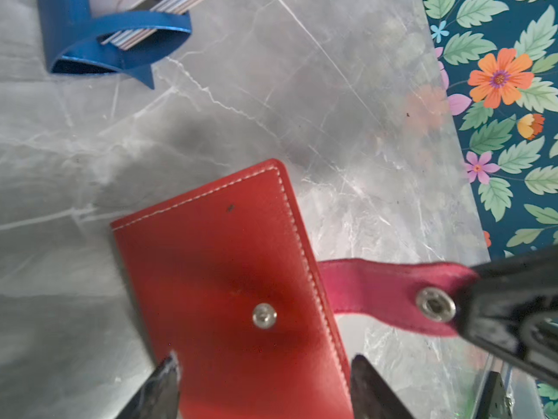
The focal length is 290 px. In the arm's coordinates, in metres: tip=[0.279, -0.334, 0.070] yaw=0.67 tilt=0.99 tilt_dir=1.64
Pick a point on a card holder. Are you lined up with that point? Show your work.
Card holder: pixel (237, 286)
Going straight down, the gripper lands at: (232, 358)
Gap right in the picture ≈ -0.007 m
Gap up in the picture ≈ 0.026 m
Picture right, in the arm's axes = (cos(yaw), sin(yaw)) = (cos(0.67), sin(0.67)) = (0.784, 0.621)
Picture up, in the arm's axes = (-sin(yaw), cos(yaw)) = (-0.621, 0.784)
Move = gap right × picture right + gap up × picture up = -0.007 × (0.784, 0.621) + 0.026 × (-0.621, 0.784) = (-0.022, 0.016) m
Target = tip + move = (0.279, -0.334) + (-0.022, 0.016) = (0.257, -0.318) m
Length of the move = √((-0.022)² + 0.016²) = 0.027 m
Lined up (within 0.02 m)? 0.027 ≥ 0.02, so no
